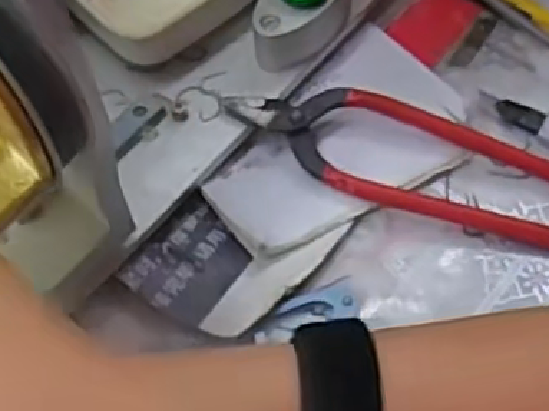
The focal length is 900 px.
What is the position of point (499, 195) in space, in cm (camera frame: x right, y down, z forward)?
(9.7, -0.4, 38.3)

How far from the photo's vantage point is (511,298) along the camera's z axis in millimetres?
362

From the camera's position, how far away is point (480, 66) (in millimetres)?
415

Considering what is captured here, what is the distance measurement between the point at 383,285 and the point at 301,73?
0.100 m

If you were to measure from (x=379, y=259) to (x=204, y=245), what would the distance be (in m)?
0.072

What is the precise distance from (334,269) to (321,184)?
0.120 feet

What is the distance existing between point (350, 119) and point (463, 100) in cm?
5.3

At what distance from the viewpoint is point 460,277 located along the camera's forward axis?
0.365 meters

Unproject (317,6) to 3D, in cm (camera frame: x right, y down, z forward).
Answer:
(1.8, -8.5, 37.7)

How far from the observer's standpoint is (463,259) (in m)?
0.369

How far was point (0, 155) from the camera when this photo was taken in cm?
23.6

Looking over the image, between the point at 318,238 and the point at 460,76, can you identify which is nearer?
the point at 318,238

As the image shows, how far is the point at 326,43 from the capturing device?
39.6 centimetres

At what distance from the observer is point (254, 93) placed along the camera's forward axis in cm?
38.6

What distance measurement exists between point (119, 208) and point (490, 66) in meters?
0.192

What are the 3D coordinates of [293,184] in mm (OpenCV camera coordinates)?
(8, -9, 375)

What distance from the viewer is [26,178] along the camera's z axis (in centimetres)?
23.8

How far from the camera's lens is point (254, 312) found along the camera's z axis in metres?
0.344

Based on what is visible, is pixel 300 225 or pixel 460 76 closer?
pixel 300 225

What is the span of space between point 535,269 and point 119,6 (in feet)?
0.701
